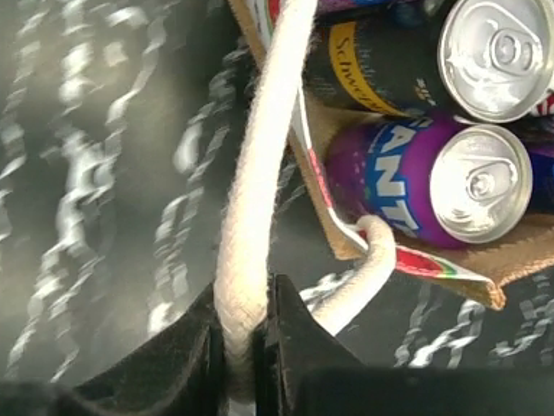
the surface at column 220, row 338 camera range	4.3 in.
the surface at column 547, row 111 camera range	10.4 in.
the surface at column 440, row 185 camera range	9.7 in.
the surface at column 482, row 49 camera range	8.4 in.
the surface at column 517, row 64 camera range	8.5 in.
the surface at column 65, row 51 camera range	11.7 in.
